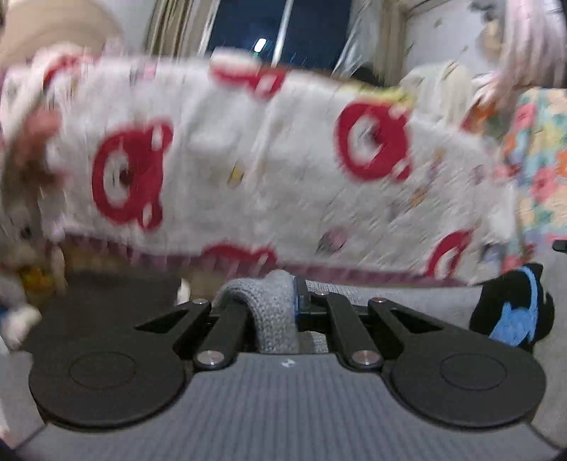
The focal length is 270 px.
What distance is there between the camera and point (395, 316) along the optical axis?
85 mm

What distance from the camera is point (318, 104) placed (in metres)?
0.557

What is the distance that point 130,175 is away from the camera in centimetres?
51.1

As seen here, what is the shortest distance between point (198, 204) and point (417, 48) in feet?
7.924

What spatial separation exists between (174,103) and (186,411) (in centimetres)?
57.6

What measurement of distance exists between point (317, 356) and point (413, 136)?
704 mm

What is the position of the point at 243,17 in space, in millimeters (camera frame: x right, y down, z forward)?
(-365, -1842, 1843)

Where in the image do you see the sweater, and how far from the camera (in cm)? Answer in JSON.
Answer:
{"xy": [269, 305], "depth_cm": 9.7}

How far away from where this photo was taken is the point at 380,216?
25.98 inches

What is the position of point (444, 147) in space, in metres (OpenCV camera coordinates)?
(0.472, -0.215, 0.648)

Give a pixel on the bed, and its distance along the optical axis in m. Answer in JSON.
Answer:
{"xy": [284, 160], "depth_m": 0.569}

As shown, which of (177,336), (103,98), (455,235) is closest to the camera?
(177,336)

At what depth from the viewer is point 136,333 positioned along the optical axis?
0.210ft

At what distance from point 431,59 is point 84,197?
95.94 inches

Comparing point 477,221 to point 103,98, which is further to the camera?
point 477,221

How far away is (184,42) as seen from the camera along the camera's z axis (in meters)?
1.777

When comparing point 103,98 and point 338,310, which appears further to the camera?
point 103,98

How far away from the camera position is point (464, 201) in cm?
70.3

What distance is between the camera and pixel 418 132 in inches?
24.46
